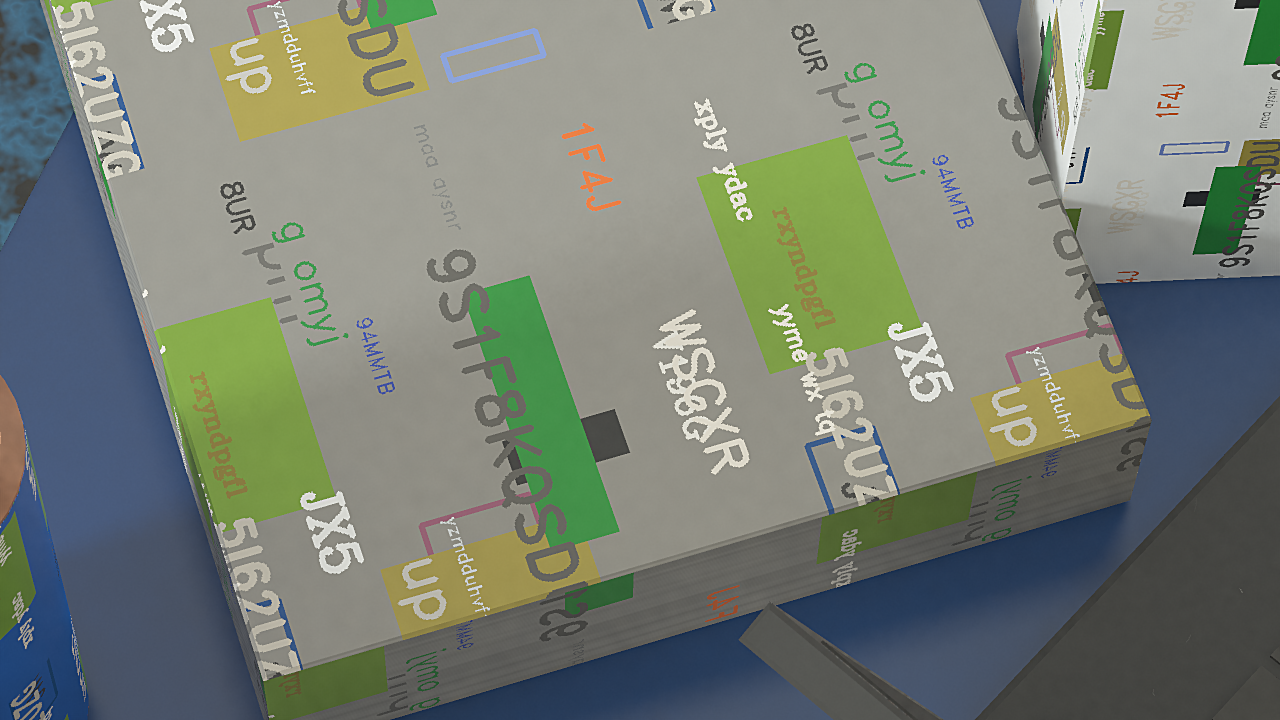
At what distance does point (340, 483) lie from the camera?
3.081ft

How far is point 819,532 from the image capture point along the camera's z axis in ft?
3.101

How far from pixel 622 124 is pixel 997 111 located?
7.9cm

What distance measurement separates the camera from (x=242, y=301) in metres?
0.957

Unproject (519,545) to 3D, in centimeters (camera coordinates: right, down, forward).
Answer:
(-2.4, 3.7, 93.4)

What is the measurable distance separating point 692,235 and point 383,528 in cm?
9.1

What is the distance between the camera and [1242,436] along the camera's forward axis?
0.982 metres

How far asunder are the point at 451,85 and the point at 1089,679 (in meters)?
0.182

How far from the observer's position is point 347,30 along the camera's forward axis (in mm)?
985

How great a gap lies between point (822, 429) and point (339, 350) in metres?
0.100

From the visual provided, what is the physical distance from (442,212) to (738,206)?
0.201 ft

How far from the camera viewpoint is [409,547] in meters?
0.933

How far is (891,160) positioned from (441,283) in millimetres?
98

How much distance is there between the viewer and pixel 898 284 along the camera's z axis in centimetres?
96.1

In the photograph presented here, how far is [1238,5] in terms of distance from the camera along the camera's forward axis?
0.902 m

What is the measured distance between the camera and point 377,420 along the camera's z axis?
945mm

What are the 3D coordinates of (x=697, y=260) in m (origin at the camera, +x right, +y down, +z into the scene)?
(0.012, -0.021, 0.962)

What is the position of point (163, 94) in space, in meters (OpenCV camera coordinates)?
(-0.100, -0.056, 0.977)
